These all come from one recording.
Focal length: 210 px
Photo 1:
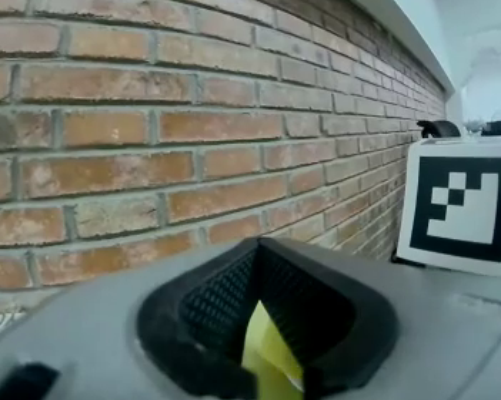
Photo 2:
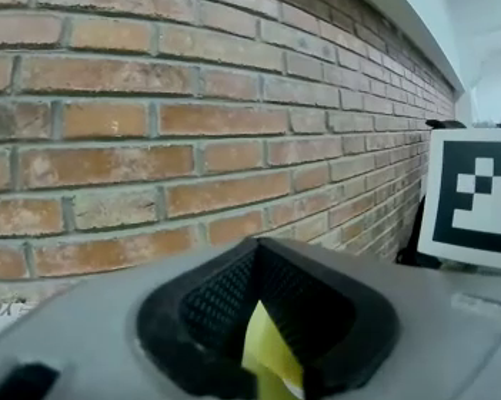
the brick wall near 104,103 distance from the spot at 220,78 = 0.17 meters
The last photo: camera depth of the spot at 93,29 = 0.18 meters
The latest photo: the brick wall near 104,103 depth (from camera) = 0.22 meters
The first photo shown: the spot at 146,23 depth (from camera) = 0.22 meters
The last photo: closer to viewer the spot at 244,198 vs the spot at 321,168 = The spot at 244,198
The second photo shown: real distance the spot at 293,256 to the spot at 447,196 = 0.08 meters
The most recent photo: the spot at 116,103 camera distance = 0.23 meters
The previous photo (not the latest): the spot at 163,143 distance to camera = 0.28 meters
